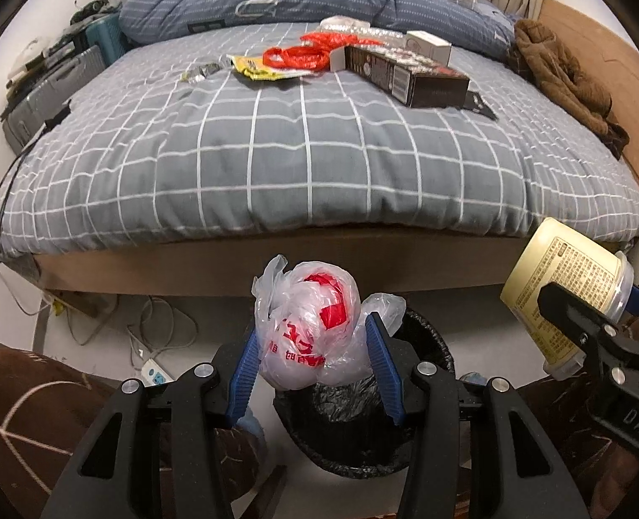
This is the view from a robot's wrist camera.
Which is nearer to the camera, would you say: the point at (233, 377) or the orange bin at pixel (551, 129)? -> orange bin not found
How far off is the point at (477, 85) from whoever took this picture? No need to be exact. Don't use digits. -> thirty-four centimetres
